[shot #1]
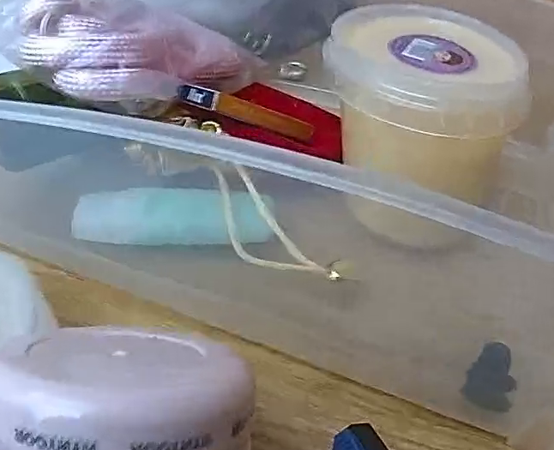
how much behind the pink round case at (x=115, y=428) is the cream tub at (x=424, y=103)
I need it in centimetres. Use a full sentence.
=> The depth of the cream tub at (x=424, y=103) exceeds that of the pink round case at (x=115, y=428) by 6.4 centimetres.
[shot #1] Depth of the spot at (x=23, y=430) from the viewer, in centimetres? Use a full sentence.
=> The distance between the lens and the spot at (x=23, y=430) is 7.8 centimetres.
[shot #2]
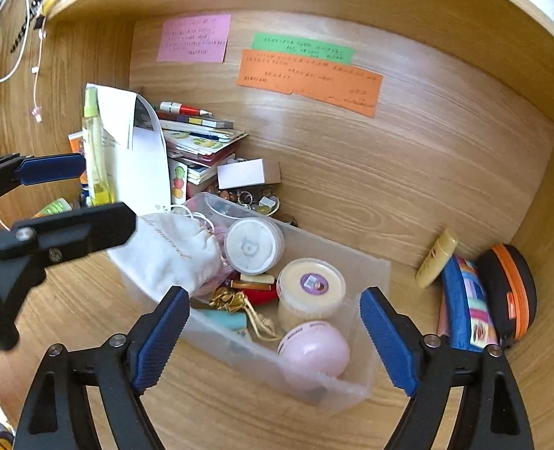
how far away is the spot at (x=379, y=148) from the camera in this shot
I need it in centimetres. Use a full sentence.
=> The camera is separated from the spot at (x=379, y=148) by 31.5 centimetres.
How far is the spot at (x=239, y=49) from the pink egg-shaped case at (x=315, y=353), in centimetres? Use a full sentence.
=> Measured point to point, the spot at (x=239, y=49) and the pink egg-shaped case at (x=315, y=353) are 40.1 centimetres apart.
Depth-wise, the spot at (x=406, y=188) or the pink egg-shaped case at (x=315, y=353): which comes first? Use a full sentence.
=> Between the pink egg-shaped case at (x=315, y=353) and the spot at (x=406, y=188), the nearer to the camera turns out to be the pink egg-shaped case at (x=315, y=353).
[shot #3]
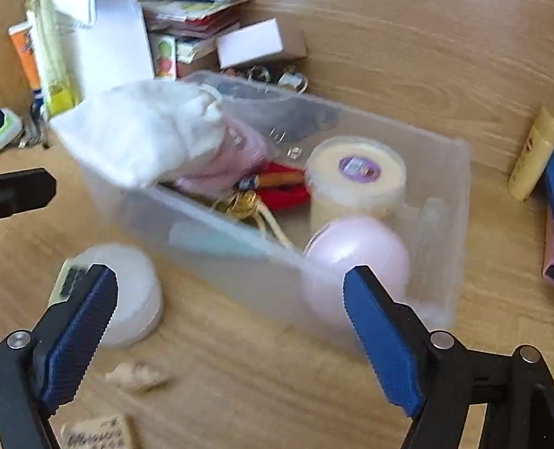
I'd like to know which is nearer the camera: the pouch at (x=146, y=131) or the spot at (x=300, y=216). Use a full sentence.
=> Comparing the pouch at (x=146, y=131) and the spot at (x=300, y=216), the smaller distance from the camera belongs to the pouch at (x=146, y=131).
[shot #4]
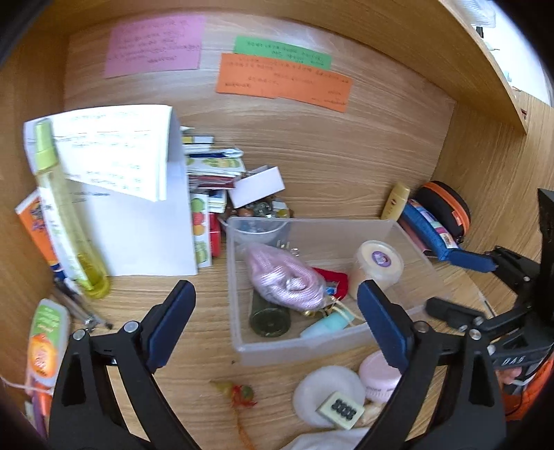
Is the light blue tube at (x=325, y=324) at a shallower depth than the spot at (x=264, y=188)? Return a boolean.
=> true
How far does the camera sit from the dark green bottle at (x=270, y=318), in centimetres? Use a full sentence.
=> The camera is separated from the dark green bottle at (x=270, y=318) by 18.4 centimetres.
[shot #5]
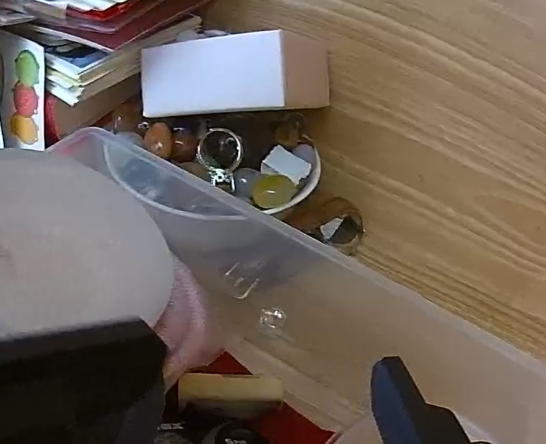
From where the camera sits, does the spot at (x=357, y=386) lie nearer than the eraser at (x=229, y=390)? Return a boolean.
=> false
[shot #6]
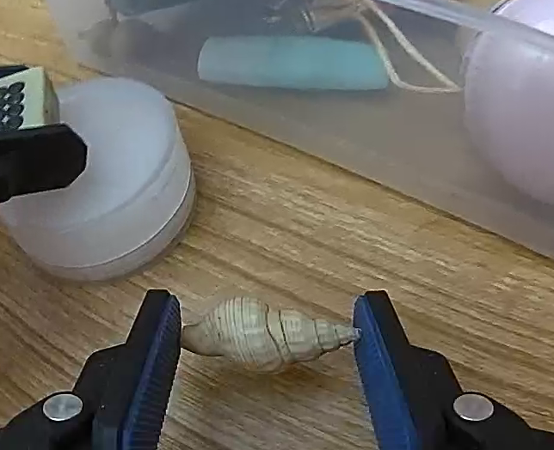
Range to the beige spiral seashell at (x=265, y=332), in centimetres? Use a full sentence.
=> From the look of it, the beige spiral seashell at (x=265, y=332) is 11.4 centimetres from the camera.
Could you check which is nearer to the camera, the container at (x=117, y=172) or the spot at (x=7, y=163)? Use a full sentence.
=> The container at (x=117, y=172) and the spot at (x=7, y=163) differ in depth, and the closer of them is the spot at (x=7, y=163).
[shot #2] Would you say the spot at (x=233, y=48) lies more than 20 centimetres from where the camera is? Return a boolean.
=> true
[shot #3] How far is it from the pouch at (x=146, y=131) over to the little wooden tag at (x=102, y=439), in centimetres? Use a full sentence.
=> Between the pouch at (x=146, y=131) and the little wooden tag at (x=102, y=439), the distance is 17.1 centimetres.
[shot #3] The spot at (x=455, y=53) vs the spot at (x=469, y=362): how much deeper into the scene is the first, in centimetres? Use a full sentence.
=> From the viewpoint, the spot at (x=455, y=53) is farther than the spot at (x=469, y=362) by approximately 21.6 centimetres.
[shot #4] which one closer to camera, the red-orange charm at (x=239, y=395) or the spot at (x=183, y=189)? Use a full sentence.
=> The nearer to the camera, of the red-orange charm at (x=239, y=395) and the spot at (x=183, y=189), is the red-orange charm at (x=239, y=395).
